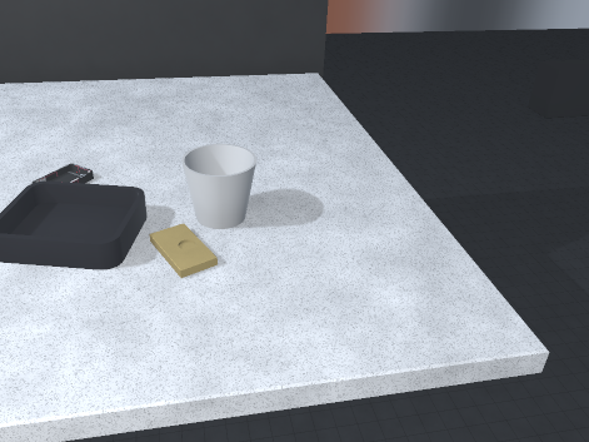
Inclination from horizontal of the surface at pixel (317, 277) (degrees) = 0
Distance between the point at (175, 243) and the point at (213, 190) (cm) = 7.1
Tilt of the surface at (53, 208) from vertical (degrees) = 88
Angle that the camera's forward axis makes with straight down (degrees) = 58
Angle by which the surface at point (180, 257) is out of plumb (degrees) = 89
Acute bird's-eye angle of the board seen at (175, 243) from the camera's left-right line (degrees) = 54
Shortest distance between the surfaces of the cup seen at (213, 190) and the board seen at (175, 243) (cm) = 2.1
